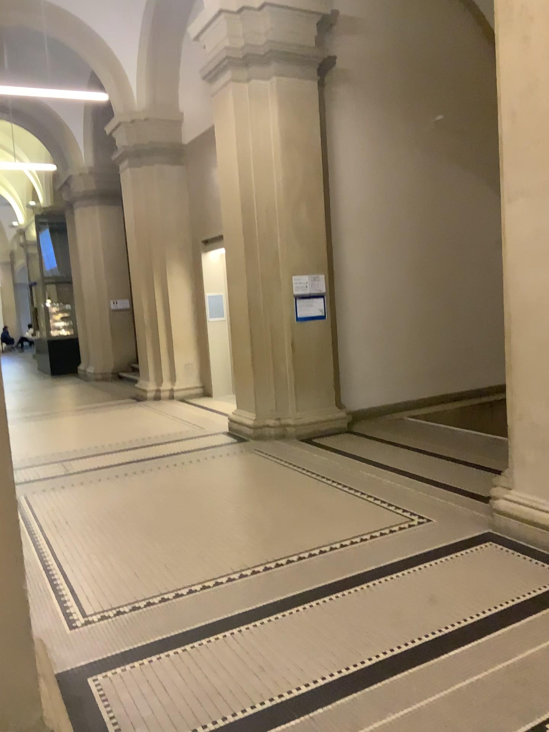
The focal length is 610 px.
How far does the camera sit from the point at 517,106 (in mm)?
3496

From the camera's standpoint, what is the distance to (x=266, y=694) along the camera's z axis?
2.37 metres

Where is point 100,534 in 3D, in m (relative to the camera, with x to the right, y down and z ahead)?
(-1.19, 1.21, 4.17)

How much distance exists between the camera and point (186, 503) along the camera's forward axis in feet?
15.3

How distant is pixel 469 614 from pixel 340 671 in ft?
2.43

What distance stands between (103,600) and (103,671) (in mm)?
651

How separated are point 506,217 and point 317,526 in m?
2.31

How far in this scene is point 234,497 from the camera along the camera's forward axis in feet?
15.5

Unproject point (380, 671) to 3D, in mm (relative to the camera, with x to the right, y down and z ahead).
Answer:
(436, 1278, 2482)

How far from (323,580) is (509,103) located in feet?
9.64

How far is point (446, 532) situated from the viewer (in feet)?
12.7

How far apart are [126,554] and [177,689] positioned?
149cm

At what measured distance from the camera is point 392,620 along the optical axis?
2859mm

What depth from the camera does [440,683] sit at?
94.1 inches

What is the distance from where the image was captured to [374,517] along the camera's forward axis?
420 centimetres

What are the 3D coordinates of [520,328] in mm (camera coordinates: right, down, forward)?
(1462, -172, 3607)

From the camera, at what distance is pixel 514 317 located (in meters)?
3.71
